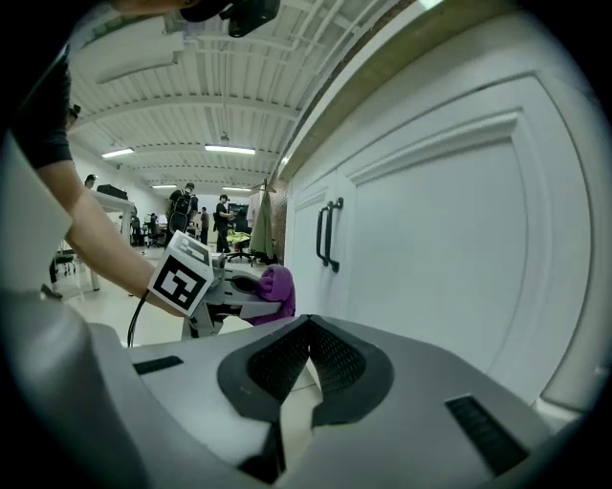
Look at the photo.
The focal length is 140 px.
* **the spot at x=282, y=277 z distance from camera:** 21.6 cm
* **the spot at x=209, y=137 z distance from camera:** 257.3 cm
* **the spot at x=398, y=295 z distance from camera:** 13.8 cm
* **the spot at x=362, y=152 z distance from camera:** 18.3 cm
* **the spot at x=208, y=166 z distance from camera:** 379.2 cm
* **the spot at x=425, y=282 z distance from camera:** 11.2 cm
